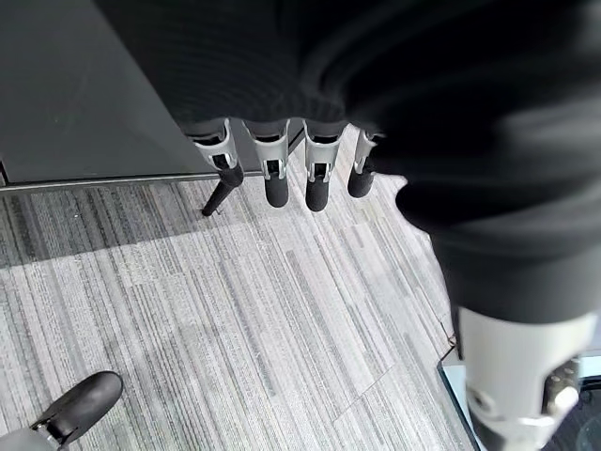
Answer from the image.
How much distance separates the camera from pixel (38,155)? Reply in plain English. -> Around 0.311 m.
How much extra depth does pixel (115,172) have over pixel (130,63)? Reply in plain English. -> Roughly 0.122 m.
Pixel (59,377) — depth? Reply in plain English. -> It's roughly 0.479 m from the lens.
Say how far pixel (130,63) is from pixel (115,172). Reply in plain English. -> Approximately 0.167 m.
How much further from the camera does pixel (351,391) appear to be than pixel (65,376)? Reply in plain English. -> 0.275 m farther.
Work out how far pixel (556,380) is from the camera's viewpoint. Reply in plain English. -> Maybe 0.075 m.
